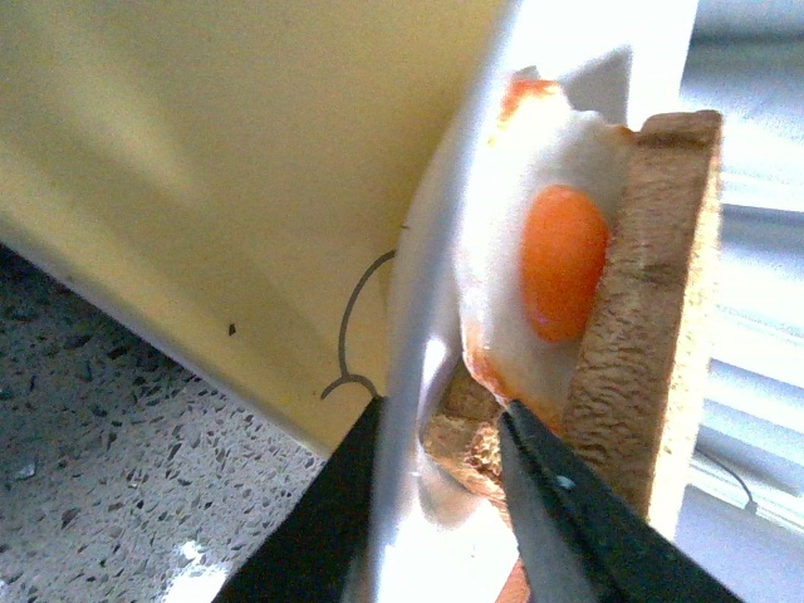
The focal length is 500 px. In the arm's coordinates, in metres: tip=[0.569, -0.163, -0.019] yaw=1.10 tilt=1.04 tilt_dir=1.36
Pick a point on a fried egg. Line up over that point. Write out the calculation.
Fried egg: at (545, 191)
Where the gripper would land: (332, 379)
Error right in the picture ≈ 0.040 m
Error up in the picture ≈ 0.042 m
Picture right, in the arm's axes = (cos(yaw), sin(yaw)) = (cos(1.10), sin(1.10)) = (0.454, 0.891)
Picture up, in the arm's axes = (-sin(yaw), cos(yaw)) = (-0.891, 0.454)
Move = error right · picture right + error up · picture up = 0.040 · (0.454, 0.891) + 0.042 · (-0.891, 0.454) = (-0.019, 0.055) m
Target = tip + move = (0.569, -0.163) + (-0.019, 0.055) = (0.550, -0.108) m
Length of the move = √((-0.019)² + 0.055²) = 0.058 m
Lined up before moving (within 0.02 m)? 0.058 ≥ 0.02, so no
